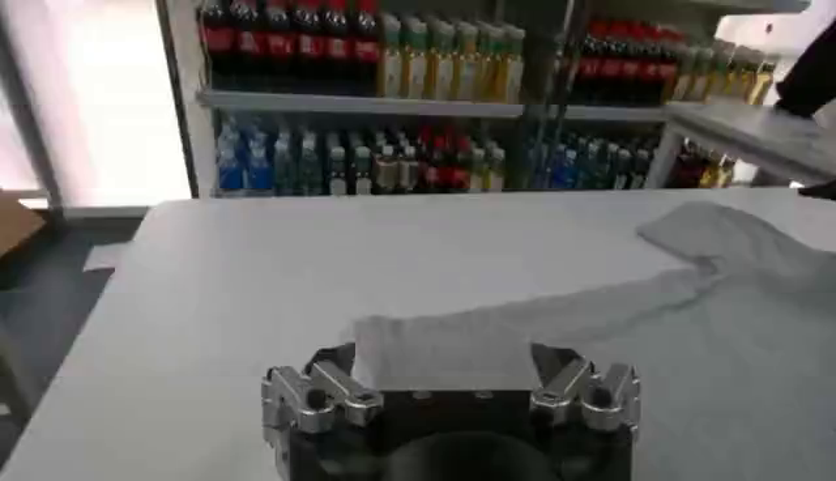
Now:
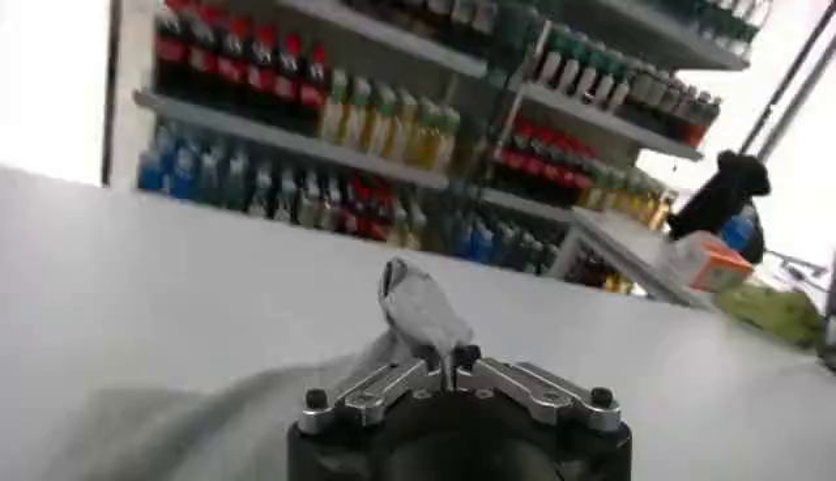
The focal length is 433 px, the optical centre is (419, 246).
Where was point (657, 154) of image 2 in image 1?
[745, 17]
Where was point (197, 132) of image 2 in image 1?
[258, 119]
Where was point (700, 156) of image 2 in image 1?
[805, 4]
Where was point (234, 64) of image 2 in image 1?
[284, 36]
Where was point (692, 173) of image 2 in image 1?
[795, 27]
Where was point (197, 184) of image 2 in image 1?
[274, 173]
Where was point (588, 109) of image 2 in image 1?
out of view
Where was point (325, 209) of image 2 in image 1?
[403, 167]
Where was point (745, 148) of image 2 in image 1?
out of view
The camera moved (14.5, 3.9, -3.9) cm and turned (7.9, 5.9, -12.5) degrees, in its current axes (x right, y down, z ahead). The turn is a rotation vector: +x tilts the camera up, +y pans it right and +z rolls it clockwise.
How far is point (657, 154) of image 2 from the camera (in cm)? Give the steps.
Same point in image 1: (745, 17)
Lens distortion: small
Without the rotation = (745, 17) rotated by (-7.9, -5.9, 12.5) degrees = (697, 162)
Shift in x = 697 - 657 = 40 px
Pixels from centre = 697 - 419 = 278 px
Depth = (focal length * move right - pixels from centre * move ahead) / shift = (433 * 14.5 - 278 * (-3.9)) / 40 = (6278.5 - (-1084.2)) / 40 = 7362.7 / 40 = 184.1 cm
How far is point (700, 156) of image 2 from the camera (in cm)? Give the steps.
Same point in image 1: (805, 4)
Lens distortion: small
Without the rotation = (805, 4) rotated by (-7.9, -5.9, 12.5) degrees = (746, 164)
Shift in x = 746 - 700 = 46 px
Pixels from centre = 746 - 419 = 327 px
Depth = (focal length * move right - pixels from centre * move ahead) / shift = (433 * 14.5 - 327 * (-3.9)) / 46 = (6278.5 - (-1275.3)) / 46 = 7553.8 / 46 = 164.2 cm
